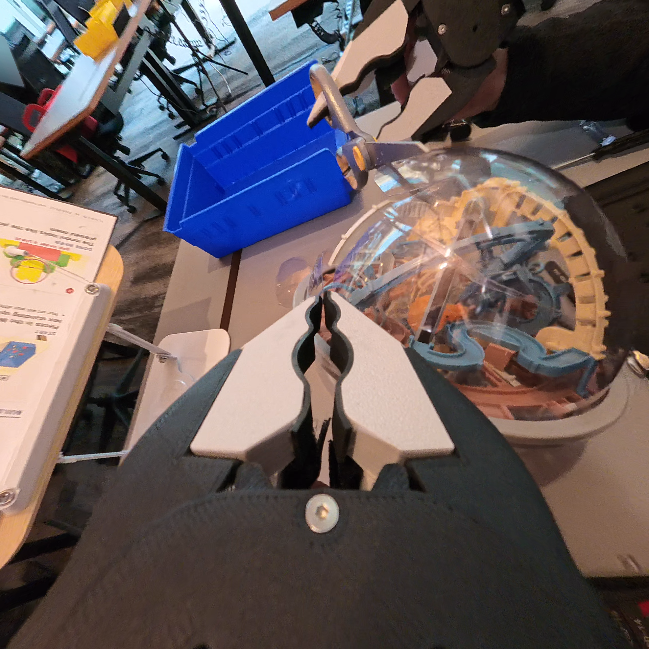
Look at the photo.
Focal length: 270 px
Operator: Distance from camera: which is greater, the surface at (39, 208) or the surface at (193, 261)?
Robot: I'd go with the surface at (193, 261).
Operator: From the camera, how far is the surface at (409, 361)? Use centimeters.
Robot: Approximately 8.9 centimeters.
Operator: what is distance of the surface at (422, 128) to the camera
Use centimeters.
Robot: Looks like 22.8 centimeters.
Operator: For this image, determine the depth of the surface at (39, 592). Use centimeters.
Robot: Around 131.1 centimeters.
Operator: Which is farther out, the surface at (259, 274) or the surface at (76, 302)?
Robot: The surface at (259, 274), I'd say.
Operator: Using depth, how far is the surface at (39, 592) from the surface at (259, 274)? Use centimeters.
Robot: Around 205.7 centimeters, point to point.
